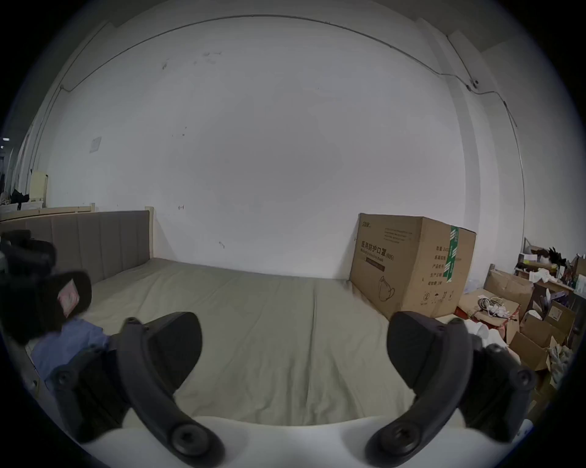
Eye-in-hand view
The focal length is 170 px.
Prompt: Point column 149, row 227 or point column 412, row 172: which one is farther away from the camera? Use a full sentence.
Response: Ranking point column 149, row 227 and point column 412, row 172 by depth, the farther comes out as point column 412, row 172.

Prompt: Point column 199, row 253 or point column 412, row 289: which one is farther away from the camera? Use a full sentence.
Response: Ranking point column 199, row 253 and point column 412, row 289 by depth, the farther comes out as point column 199, row 253.

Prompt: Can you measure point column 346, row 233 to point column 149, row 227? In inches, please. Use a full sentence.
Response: Going straight from point column 346, row 233 to point column 149, row 227 covers 56.1 inches.

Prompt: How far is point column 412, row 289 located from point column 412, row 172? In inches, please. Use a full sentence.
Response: Going straight from point column 412, row 289 to point column 412, row 172 covers 39.7 inches.

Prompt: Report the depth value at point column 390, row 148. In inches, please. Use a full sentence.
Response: Along the camera's viewing axis, point column 390, row 148 is 42.9 inches out.

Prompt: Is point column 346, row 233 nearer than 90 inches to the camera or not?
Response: Yes.

